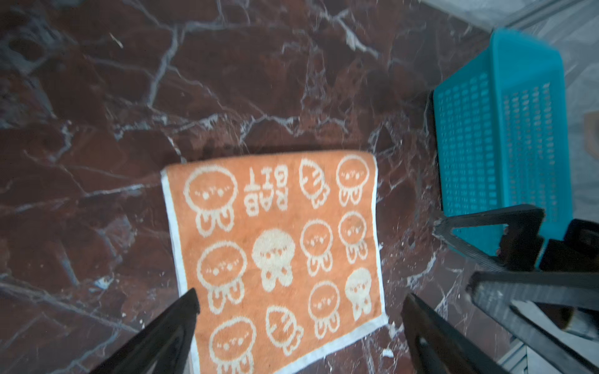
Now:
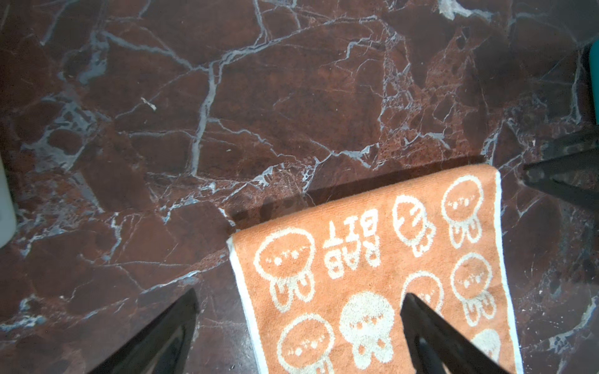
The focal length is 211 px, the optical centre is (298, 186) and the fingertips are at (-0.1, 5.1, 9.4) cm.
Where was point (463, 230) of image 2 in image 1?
[348, 194]
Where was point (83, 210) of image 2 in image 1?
[35, 112]
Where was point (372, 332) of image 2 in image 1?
[278, 261]
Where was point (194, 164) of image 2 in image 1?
[151, 97]
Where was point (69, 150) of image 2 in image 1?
[29, 57]
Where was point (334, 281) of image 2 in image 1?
[250, 218]
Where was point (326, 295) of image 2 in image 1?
[243, 228]
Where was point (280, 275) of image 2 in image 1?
[206, 207]
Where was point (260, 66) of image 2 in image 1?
[216, 40]
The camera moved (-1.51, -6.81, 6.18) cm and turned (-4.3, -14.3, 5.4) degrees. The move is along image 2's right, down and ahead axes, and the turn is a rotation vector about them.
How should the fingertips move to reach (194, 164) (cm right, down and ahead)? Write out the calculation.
In image 1: (151, 97)
Lens distortion: small, but non-square pixels can throw off triangulation
Depth ≈ 16.3 cm
Right of the camera = (x − centre x) × depth / focal length = (194 − 298) × 16.3 / 211 = -8.0 cm
Down from the camera = (y − centre y) × depth / focal length = (164 − 186) × 16.3 / 211 = -1.7 cm
Offset = (right, down, depth) − fingertips = (-8.0, -1.7, 16.3) − (-0.1, 5.1, 9.4) = (-7.9, -6.8, 6.9) cm
If I closed now, would that point be between the fingertips? no
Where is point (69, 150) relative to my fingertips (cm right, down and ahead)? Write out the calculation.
In image 1: (29, 57)
Lens distortion: small, but non-square pixels can throw off triangulation
Depth ≈ 14.7 cm
Right of the camera ≈ -16.1 cm
Down from the camera ≈ -2.4 cm
Offset = (right, down, depth) − fingertips = (-16.1, -2.4, 14.7) − (-0.1, 5.1, 9.4) = (-16.0, -7.5, 5.3) cm
If I closed now, would that point be between the fingertips? no
